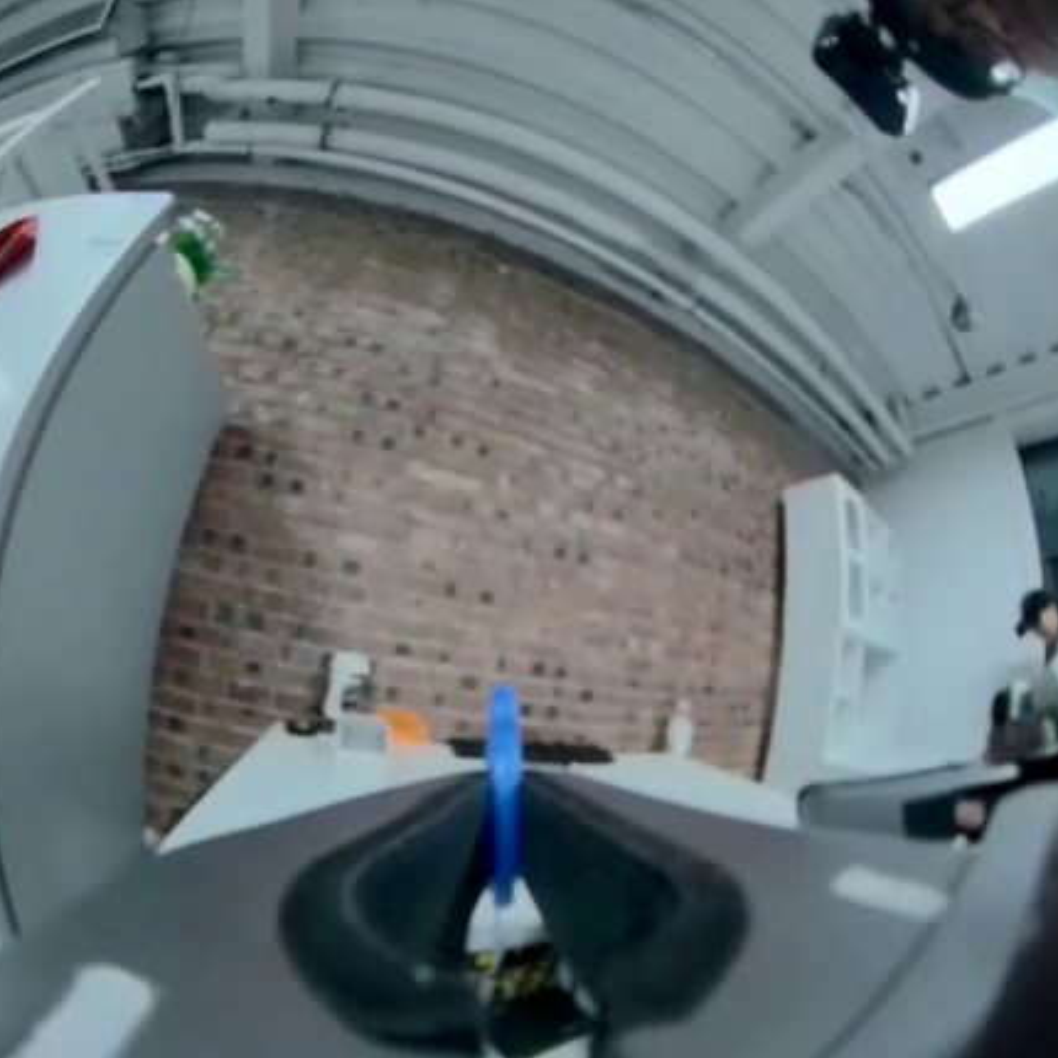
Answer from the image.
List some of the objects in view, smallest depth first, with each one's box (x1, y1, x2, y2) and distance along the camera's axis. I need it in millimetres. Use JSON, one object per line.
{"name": "orange object", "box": [376, 709, 431, 750], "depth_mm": 794}
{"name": "white bottle", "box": [667, 699, 694, 758], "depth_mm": 1055}

